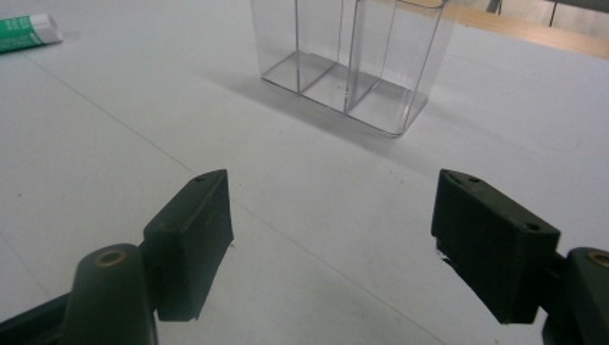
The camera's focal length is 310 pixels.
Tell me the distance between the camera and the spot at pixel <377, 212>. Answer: 17.8 cm
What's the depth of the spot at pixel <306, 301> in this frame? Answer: 14.7 cm
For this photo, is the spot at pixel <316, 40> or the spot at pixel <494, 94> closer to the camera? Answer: the spot at pixel <316, 40>
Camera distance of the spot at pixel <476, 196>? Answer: 8.1 cm
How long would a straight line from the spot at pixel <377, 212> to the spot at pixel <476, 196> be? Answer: 9.9 cm
